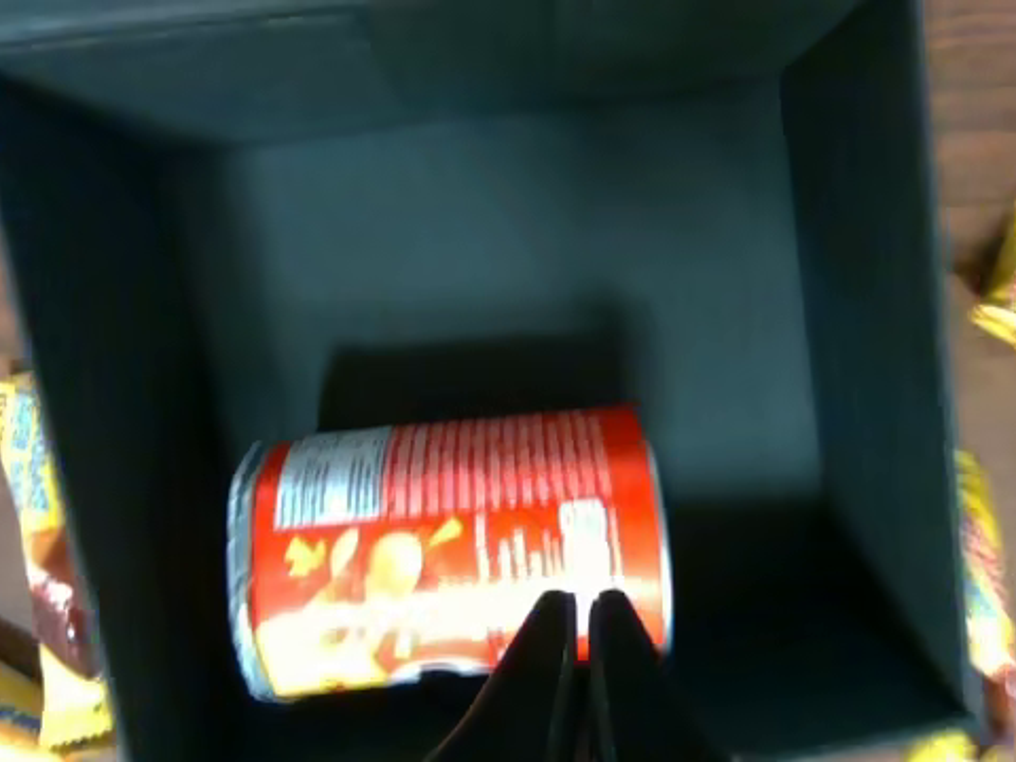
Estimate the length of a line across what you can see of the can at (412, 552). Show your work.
Real size ≈ 9.5 cm
Edge pixels: (232, 576), (660, 520)
Size in the image = √((660 - 232)² + (576 - 520)²) = 432 px
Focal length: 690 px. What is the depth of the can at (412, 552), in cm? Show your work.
Depth = focal length × real size / size in the image = 690 × 9.5 / 432 = 15.2 cm
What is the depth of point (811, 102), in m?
0.197
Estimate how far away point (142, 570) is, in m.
0.165
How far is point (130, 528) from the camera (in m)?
0.163
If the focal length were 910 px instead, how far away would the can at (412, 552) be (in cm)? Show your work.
Depth = focal length × real size / size in the image = 910 × 9.5 / 432 = 20.0 cm
